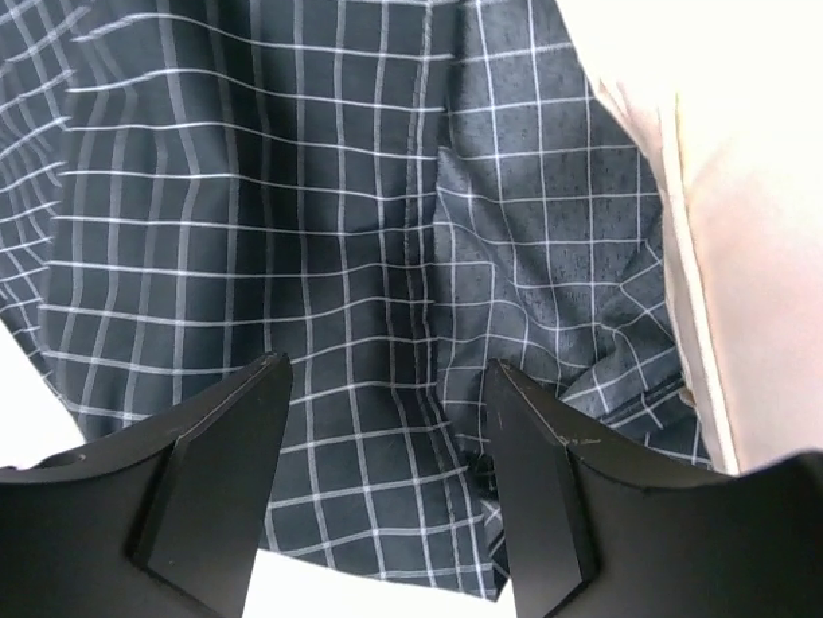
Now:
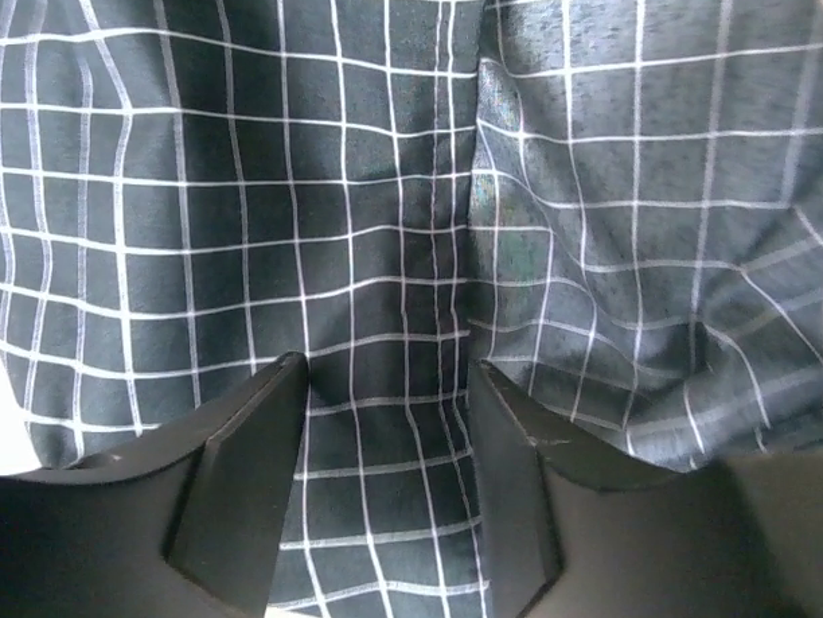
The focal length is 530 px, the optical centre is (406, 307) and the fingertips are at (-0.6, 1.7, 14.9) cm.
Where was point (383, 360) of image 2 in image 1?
[374, 354]
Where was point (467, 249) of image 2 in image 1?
[432, 280]
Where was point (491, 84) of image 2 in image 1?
[448, 163]
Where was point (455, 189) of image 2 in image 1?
[422, 236]
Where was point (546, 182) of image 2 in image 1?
[487, 227]
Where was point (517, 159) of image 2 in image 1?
[466, 212]
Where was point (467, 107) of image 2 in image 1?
[430, 179]
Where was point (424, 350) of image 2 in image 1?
[404, 349]
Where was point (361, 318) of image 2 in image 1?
[355, 326]
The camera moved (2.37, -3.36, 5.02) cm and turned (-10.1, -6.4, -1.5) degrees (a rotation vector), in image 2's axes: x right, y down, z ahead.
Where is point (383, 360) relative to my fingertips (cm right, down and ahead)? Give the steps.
Match in image 1: (374, 354)
Lens distortion: small
Without the rotation = (374, 354) rotated by (10.1, 6.4, 1.5) degrees = (433, 260)
Parallax in y = 260 - 360 = -100 px
Pixels from centre = 260 - 307 = -47 px
Depth = (focal length * move down - pixels from centre * move ahead) / parallax = (530 * (-3.36) - (-47) * 5.02) / (-100) = (-1780.8 - (-235.94)) / (-100) = -1544.86 / (-100) = 15.4 cm
Right of the camera = (x - centre x) * depth / focal length = (383 - 406) * 15.4 / 530 = -0.7 cm
Down from the camera = (y - centre y) * depth / focal length = (360 - 307) * 15.4 / 530 = 1.5 cm
From the fingertips = (right, down, depth) - fingertips = (-0.7, 1.5, 15.4) - (-0.6, 1.7, 14.9) = (-0.1, -0.2, 0.5) cm
Is that point where the fingertips would close? yes
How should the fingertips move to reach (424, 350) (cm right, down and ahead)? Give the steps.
Match in image 1: (404, 349)
Lens distortion: small
Without the rotation = (404, 349) rotated by (10.1, 6.4, 1.5) degrees = (464, 256)
Parallax in y = 256 - 350 = -94 px
Pixels from centre = 256 - 307 = -51 px
Depth = (focal length * move down - pixels from centre * move ahead) / parallax = (530 * (-3.36) - (-51) * 5.02) / (-94) = (-1780.8 - (-256.02)) / (-94) = -1524.78 / (-94) = 16.2 cm
Right of the camera = (x - centre x) * depth / focal length = (424 - 406) * 16.2 / 530 = 0.6 cm
Down from the camera = (y - centre y) * depth / focal length = (350 - 307) * 16.2 / 530 = 1.3 cm
From the fingertips = (right, down, depth) - fingertips = (0.6, 1.3, 16.2) - (-0.6, 1.7, 14.9) = (1.2, -0.4, 1.3) cm
Is that point where the fingertips would close? maybe
